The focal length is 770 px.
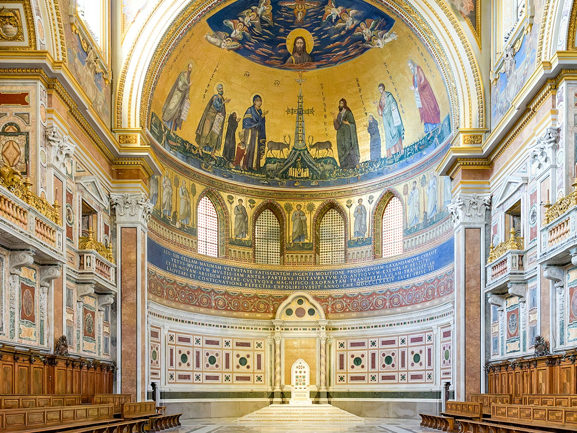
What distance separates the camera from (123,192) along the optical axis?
28894mm

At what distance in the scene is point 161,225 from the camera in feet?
107

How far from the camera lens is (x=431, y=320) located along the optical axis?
33093mm

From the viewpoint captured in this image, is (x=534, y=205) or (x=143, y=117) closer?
(x=534, y=205)

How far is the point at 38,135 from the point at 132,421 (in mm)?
8242

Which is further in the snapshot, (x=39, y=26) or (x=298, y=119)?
(x=298, y=119)

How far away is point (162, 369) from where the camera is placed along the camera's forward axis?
3221 centimetres

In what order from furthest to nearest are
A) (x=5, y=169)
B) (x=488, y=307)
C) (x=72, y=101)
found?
(x=488, y=307) > (x=72, y=101) > (x=5, y=169)

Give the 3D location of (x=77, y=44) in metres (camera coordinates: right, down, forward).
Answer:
(-6.64, -5.41, 24.26)

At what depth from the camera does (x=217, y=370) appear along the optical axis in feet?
116

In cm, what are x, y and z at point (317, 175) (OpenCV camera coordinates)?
(150, -208, 3905)

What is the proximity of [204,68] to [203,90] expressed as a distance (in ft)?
3.41

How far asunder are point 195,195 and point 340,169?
25.3 feet

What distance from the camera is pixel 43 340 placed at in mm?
20648

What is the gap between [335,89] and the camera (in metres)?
37.5

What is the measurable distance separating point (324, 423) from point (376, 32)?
1656 centimetres

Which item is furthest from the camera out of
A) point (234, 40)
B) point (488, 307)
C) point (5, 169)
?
point (234, 40)

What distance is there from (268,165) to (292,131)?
2089 mm

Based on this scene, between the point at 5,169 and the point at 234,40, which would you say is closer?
the point at 5,169

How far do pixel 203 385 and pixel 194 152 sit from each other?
1059 cm

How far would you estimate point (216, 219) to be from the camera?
3741 cm

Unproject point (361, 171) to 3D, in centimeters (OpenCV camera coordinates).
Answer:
(362, -222, 3793)

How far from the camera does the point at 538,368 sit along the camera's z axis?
71.9ft
